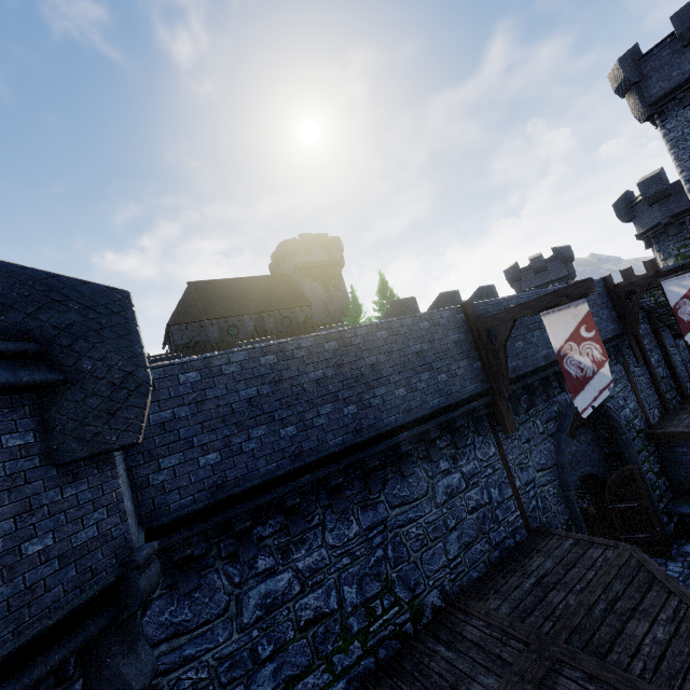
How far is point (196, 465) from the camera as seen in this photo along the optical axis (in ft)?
19.5

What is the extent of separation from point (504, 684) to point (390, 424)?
4794mm

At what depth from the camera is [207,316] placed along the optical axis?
3434 centimetres

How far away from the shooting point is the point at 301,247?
136ft

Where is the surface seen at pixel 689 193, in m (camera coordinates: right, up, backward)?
(20.12, 8.85, -20.16)

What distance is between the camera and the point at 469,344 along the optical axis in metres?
10.1

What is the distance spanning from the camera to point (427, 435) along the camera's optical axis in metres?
8.85

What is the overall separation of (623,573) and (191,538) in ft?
29.8

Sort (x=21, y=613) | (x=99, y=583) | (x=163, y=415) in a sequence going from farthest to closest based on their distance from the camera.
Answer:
(x=163, y=415) → (x=99, y=583) → (x=21, y=613)

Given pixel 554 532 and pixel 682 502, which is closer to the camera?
pixel 554 532

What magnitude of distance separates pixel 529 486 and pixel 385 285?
31.4 metres

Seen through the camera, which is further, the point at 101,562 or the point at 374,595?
the point at 374,595

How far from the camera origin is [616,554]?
26.7 feet

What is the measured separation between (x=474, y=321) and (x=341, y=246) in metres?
36.1

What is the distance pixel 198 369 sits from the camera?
6.35 meters

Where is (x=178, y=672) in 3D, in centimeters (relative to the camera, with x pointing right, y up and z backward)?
(-267, -525, -553)

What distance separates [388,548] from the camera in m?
7.83

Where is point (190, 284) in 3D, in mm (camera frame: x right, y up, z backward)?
(-16746, 6594, -37344)

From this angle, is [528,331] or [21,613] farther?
[528,331]

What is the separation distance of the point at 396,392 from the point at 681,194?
2869 centimetres

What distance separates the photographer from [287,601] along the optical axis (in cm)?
655

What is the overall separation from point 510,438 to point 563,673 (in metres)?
5.80

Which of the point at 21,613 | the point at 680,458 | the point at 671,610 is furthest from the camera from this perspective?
the point at 680,458
